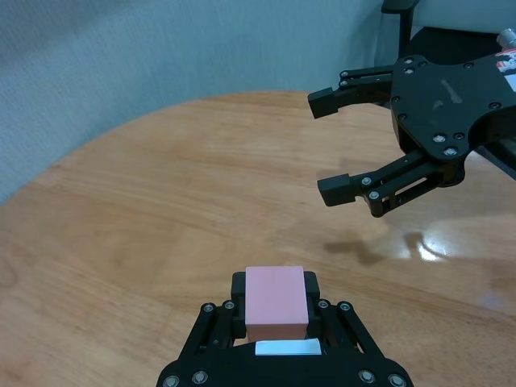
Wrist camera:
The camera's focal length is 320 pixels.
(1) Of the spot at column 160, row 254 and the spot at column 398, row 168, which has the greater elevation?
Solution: the spot at column 398, row 168
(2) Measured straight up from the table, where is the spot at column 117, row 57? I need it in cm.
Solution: ~6.6 cm
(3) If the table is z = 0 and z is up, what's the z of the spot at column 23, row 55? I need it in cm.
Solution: ~12.0 cm
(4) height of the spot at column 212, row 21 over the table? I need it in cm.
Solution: ~3.4 cm
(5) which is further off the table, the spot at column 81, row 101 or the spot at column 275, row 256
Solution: the spot at column 81, row 101
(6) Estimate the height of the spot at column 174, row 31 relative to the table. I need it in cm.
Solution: ~5.4 cm
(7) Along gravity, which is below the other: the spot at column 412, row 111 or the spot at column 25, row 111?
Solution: the spot at column 25, row 111
